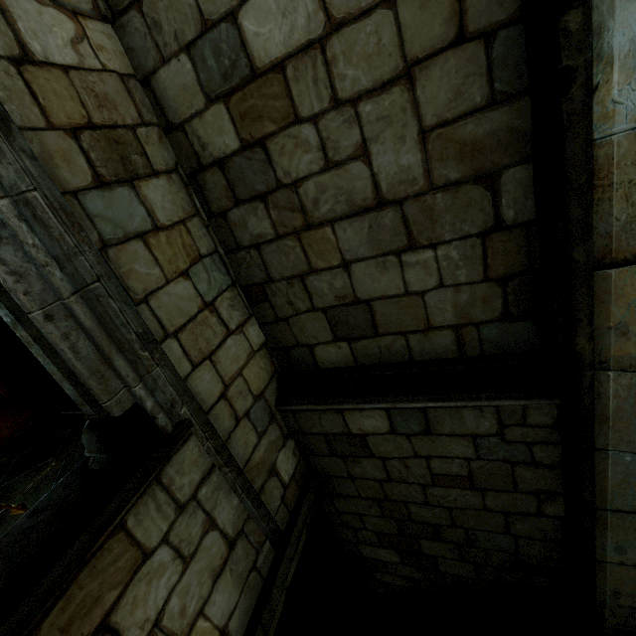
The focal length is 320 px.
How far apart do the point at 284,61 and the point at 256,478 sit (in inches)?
133

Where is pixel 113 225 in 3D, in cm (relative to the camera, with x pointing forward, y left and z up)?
(214, 137, 63)

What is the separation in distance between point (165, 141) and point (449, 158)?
7.35 ft

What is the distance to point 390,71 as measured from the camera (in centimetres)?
195

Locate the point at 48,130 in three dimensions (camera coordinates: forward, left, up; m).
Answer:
(1.87, 1.59, 1.10)

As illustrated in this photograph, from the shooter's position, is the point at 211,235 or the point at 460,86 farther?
the point at 211,235

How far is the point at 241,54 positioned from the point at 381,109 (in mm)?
1031

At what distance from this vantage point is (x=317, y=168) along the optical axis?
2.38m

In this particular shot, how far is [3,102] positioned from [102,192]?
0.58m

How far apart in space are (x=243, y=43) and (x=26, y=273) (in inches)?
78.6

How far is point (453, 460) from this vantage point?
301 centimetres

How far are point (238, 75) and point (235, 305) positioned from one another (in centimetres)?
183

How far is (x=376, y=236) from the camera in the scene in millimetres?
2504

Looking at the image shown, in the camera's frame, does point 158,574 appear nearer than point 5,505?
Yes

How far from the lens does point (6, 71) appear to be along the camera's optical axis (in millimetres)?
1733

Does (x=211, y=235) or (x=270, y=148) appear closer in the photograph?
(x=270, y=148)

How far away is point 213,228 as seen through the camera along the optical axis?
296 centimetres

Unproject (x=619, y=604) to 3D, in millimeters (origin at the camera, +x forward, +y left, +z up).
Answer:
(2445, -2319, -2205)

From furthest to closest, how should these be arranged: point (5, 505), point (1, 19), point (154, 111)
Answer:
point (5, 505), point (154, 111), point (1, 19)

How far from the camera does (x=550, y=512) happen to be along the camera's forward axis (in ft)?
9.67

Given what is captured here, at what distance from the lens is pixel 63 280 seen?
183 centimetres

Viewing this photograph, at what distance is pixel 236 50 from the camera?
85.2 inches

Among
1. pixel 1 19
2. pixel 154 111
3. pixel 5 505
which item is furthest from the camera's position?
pixel 5 505
